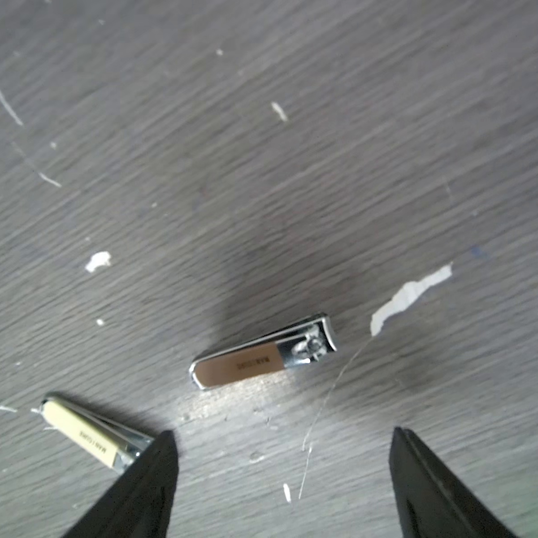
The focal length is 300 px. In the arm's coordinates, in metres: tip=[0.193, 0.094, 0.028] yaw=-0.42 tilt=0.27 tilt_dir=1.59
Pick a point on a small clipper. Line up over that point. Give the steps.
Small clipper: at (299, 344)
Where the gripper would land: (304, 397)
Gap right in the image ~ -0.001 m
Gap up in the image ~ 0.025 m
Image right, in the arm's axes = (cos(yaw), sin(yaw)) = (cos(-0.42), sin(-0.42)) = (0.913, -0.408)
Image up, in the arm's axes = (-sin(yaw), cos(yaw)) = (0.408, 0.913)
Move = gap right * image right + gap up * image up = -0.001 * (0.913, -0.408) + 0.025 * (0.408, 0.913) = (0.009, 0.023) m
New position = tip + move = (0.193, 0.094) + (0.009, 0.023) = (0.202, 0.117) m
Length of the move = sqrt(0.009**2 + 0.023**2) = 0.025 m
Lined up to begin with (within 0.02 m)? 0.025 >= 0.02, so no
